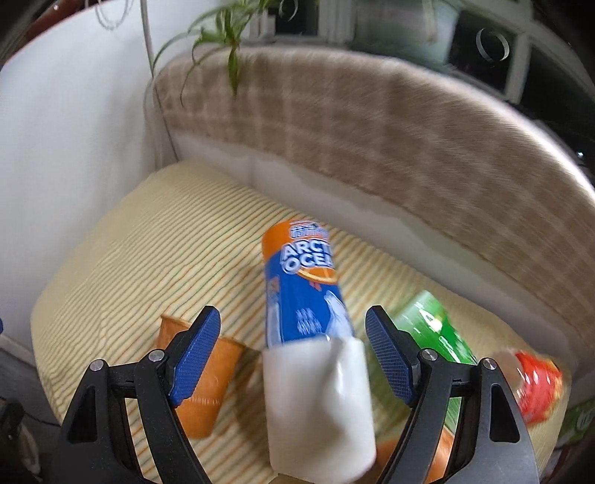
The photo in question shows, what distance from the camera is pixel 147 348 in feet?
0.59

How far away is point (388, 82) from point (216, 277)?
24.5cm

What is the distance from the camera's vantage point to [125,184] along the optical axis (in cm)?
36.4

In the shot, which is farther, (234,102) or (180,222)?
(180,222)

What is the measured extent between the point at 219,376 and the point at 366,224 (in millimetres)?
216

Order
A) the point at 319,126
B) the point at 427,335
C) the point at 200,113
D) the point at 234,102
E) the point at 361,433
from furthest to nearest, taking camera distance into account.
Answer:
1. the point at 200,113
2. the point at 234,102
3. the point at 319,126
4. the point at 427,335
5. the point at 361,433

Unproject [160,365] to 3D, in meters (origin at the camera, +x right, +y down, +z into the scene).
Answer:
(-0.049, 0.043, 0.066)

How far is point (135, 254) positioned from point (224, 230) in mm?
129

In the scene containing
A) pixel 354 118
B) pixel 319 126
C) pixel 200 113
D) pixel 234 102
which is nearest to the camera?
pixel 354 118

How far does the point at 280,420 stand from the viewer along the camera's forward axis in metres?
0.10

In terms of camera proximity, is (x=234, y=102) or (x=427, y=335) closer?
(x=427, y=335)

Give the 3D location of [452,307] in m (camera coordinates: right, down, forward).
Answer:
(0.182, 0.068, 0.209)

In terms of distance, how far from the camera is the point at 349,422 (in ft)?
0.32

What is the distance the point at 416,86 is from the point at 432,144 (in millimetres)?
48

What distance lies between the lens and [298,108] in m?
0.20

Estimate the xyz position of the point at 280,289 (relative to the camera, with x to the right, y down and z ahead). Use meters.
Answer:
(-0.009, 0.029, 0.161)

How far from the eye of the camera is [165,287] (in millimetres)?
224

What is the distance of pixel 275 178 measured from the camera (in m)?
0.30

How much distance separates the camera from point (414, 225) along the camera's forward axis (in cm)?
21.2

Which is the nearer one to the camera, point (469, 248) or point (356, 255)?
point (469, 248)

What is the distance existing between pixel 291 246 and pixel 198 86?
271mm

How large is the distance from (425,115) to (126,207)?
1.396ft

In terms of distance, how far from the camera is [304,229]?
19.0 centimetres
